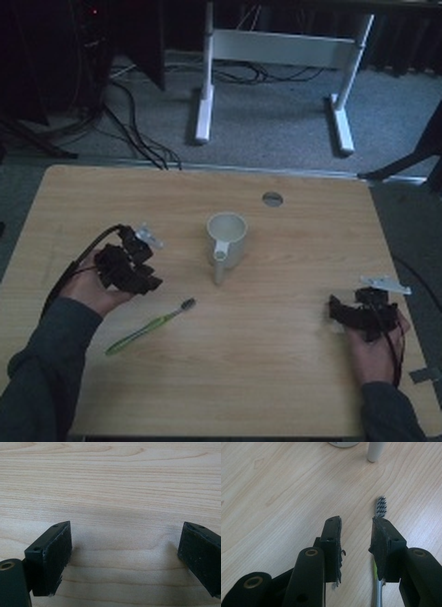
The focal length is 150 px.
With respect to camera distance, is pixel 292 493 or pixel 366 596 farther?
pixel 292 493

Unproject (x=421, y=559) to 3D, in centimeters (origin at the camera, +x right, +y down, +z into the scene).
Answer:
(4.0, 1.6, 6.4)

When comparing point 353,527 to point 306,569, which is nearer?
point 306,569

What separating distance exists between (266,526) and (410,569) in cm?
19.3

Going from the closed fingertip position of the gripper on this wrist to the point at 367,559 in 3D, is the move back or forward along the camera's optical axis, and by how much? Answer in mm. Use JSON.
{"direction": "forward", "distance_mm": 77}

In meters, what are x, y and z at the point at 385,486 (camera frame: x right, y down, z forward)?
(0.077, -0.055, 0.208)

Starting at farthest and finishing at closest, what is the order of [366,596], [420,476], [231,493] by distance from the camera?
[231,493]
[420,476]
[366,596]

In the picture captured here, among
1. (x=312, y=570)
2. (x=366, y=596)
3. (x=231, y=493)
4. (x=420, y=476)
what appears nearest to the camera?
(x=312, y=570)

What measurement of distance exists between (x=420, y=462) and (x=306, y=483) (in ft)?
0.554

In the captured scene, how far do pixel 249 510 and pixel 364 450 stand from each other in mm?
189

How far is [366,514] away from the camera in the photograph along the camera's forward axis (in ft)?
0.662

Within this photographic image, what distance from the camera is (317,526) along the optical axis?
0.671 ft

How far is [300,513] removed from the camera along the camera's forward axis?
211 millimetres

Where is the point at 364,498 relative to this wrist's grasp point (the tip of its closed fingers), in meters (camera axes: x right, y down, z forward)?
(0.028, -0.045, 0.094)

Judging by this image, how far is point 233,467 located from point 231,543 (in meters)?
0.115

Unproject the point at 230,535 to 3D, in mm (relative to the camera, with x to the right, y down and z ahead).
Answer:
(-138, 16, 214)

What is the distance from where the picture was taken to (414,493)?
0.201 metres

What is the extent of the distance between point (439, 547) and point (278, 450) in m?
0.270

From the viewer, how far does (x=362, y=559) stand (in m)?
0.190

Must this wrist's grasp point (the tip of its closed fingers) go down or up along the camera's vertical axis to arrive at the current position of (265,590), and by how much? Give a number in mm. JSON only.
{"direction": "down", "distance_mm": 17}

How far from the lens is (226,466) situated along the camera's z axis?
238 millimetres

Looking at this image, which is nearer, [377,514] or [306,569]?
[306,569]

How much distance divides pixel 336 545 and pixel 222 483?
235 millimetres

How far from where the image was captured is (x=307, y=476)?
0.729 ft

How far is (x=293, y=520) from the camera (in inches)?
8.26

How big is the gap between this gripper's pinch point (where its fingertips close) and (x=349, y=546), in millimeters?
85

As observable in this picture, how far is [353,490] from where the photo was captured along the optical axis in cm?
21.1
